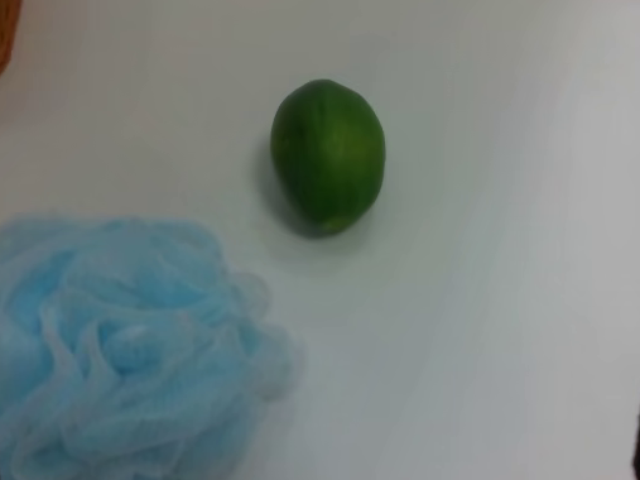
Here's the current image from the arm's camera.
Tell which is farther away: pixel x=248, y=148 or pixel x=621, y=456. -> Pixel x=248, y=148
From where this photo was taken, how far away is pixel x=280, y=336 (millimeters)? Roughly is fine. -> 310 millimeters
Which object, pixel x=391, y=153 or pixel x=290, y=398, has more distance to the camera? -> Pixel x=391, y=153
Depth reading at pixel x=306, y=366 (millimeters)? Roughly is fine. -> 312 millimeters
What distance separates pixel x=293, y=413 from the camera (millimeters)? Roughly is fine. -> 298 millimeters
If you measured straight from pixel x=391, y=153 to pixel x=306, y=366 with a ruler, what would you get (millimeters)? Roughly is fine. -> 121 millimeters
